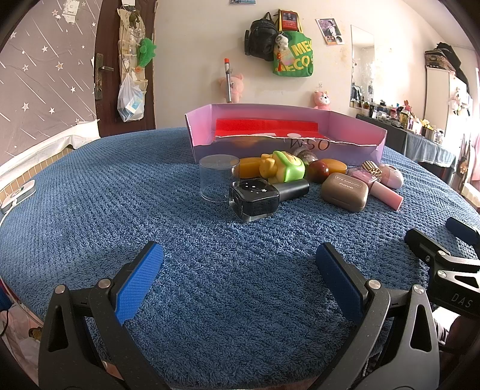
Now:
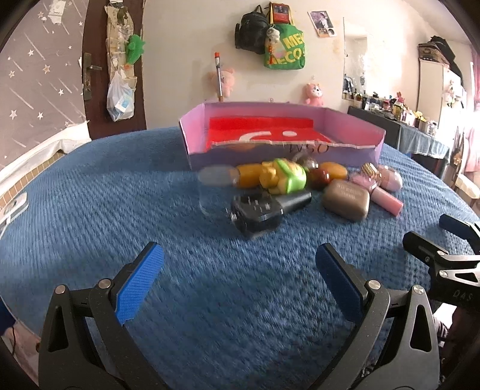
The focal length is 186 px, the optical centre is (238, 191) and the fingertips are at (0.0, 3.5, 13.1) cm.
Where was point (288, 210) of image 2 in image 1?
[285, 197]
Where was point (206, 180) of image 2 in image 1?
[207, 165]
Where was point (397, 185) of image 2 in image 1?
[398, 182]
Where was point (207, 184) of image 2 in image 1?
[208, 170]
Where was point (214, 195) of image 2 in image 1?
[215, 185]
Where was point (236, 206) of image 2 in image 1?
[234, 189]
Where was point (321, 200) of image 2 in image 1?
[320, 192]
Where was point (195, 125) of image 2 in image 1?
[202, 123]
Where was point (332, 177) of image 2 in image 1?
[332, 171]
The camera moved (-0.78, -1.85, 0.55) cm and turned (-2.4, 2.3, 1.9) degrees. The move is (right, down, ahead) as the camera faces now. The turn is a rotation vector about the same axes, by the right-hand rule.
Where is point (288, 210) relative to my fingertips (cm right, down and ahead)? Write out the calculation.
Same point in image 1: (285, 197)
Lens distortion: small
With the camera's turn undone = (285, 197) rotated by (2.4, -2.3, -1.9) degrees = (277, 188)
Disparity in y = 188 - 210 = -22 px
Pixels from centre = 188 - 191 = -3 px
Depth = (focal length * move down - pixels from centre * move ahead) / disparity = (186 * (-1.85) - (-3) * 0.55) / (-22) = (-344.1 - (-1.65)) / (-22) = -342.45 / (-22) = 15.6 cm
Right of the camera = (x - centre x) * depth / focal length = (288 - 238) * 15.6 / 186 = 4.2 cm
Down from the camera = (y - centre y) * depth / focal length = (210 - 191) * 15.6 / 186 = 1.6 cm
From the fingertips = (right, down, depth) - fingertips = (4.2, 1.6, 15.6) - (0.0, 3.5, 13.1) = (4.2, -1.9, 2.5) cm
Would the fingertips close on that exact spot? no
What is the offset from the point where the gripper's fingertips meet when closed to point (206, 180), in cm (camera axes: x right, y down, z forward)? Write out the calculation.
Same point in image 1: (207, 165)
Lens distortion: small
With the camera's turn undone = (207, 165) rotated by (2.4, -2.3, -1.9) degrees = (198, 158)
Disparity in y = 158 - 180 = -22 px
Pixels from centre = 158 - 191 = -33 px
Depth = (focal length * move down - pixels from centre * move ahead) / disparity = (186 * (-1.85) - (-33) * 0.55) / (-22) = (-344.1 - (-18.15)) / (-22) = -325.95 / (-22) = 14.8 cm
Right of the camera = (x - centre x) * depth / focal length = (206 - 238) * 14.8 / 186 = -2.5 cm
Down from the camera = (y - centre y) * depth / focal length = (180 - 191) * 14.8 / 186 = -0.9 cm
From the fingertips = (right, down, depth) - fingertips = (-2.5, -0.9, 14.8) - (0.0, 3.5, 13.1) = (-2.5, -4.4, 1.7) cm
Would the fingertips close on that exact spot? no
